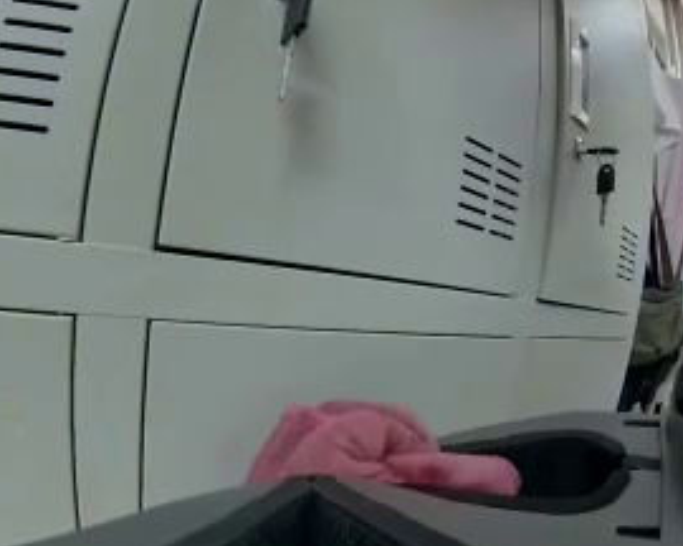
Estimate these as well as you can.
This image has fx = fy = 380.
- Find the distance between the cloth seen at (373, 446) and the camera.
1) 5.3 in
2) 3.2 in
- 1
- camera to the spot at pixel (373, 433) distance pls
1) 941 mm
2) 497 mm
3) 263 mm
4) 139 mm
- 4
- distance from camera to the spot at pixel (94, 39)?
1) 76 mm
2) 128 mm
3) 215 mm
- 2
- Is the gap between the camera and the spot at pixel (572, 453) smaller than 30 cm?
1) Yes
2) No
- 1
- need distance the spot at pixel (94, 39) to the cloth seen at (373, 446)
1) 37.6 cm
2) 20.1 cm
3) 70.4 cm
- 2
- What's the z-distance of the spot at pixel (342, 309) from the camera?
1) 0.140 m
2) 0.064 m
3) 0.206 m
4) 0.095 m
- 3
